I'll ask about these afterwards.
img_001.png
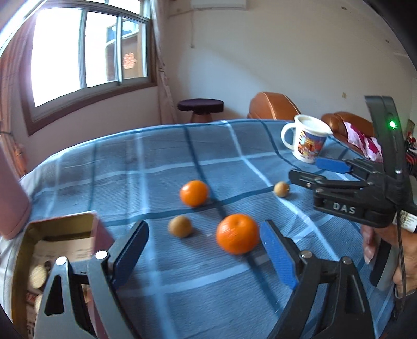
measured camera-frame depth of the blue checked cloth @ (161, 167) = 28.5 centimetres.
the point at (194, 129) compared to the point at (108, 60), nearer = The point at (194, 129).
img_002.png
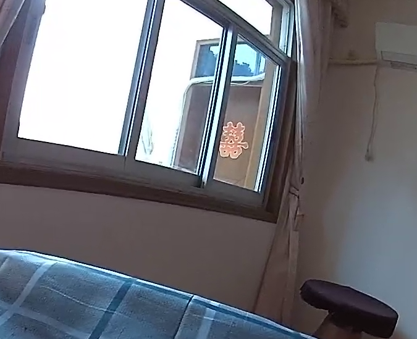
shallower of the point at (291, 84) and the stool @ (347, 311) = The stool @ (347, 311).
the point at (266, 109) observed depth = 240.0 centimetres.
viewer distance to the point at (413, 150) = 224.5 centimetres.
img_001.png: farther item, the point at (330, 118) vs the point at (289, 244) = The point at (330, 118).
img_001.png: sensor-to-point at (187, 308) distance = 11.3 centimetres.
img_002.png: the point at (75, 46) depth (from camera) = 134.2 centimetres.
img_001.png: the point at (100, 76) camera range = 105.5 centimetres.
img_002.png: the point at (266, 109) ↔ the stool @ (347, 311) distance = 127.7 centimetres.
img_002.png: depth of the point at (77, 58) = 135.6 centimetres.
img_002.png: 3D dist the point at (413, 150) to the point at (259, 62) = 111.3 centimetres.
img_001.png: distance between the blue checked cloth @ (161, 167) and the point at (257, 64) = 230.7 centimetres.
